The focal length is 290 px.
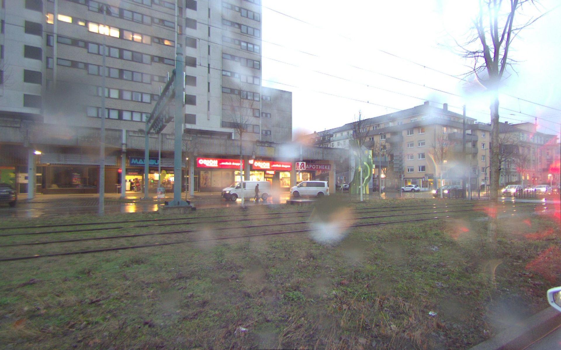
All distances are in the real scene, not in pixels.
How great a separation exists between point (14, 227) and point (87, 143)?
22.8m

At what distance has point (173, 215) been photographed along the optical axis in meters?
11.4

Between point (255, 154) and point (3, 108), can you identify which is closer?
point (3, 108)

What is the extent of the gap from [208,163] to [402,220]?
28.2 metres

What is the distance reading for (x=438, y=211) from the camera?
13644mm

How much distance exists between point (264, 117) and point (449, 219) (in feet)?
173

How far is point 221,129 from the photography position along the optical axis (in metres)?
40.9

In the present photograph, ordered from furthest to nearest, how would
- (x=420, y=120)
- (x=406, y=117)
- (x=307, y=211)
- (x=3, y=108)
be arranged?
(x=406, y=117)
(x=420, y=120)
(x=3, y=108)
(x=307, y=211)

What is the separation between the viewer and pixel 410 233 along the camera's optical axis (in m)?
7.49

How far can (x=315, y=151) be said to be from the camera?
41.3 m

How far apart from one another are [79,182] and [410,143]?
63.7m

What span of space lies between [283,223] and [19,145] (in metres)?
35.4

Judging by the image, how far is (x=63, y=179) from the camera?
140ft

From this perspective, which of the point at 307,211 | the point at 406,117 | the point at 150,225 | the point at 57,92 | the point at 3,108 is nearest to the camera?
the point at 150,225

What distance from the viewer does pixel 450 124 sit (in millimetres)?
65322

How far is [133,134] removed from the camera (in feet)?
96.8

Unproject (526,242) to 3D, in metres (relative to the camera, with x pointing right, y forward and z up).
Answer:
(5.61, 6.62, -1.44)

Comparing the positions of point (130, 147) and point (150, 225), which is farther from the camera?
point (130, 147)

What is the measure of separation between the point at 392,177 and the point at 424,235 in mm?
69253

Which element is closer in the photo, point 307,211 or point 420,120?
point 307,211

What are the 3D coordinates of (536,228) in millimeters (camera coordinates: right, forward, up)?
(7346, 8340, -1445)

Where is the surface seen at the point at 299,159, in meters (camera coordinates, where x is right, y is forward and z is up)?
(2.37, 39.52, 2.30)

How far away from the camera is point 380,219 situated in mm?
10619
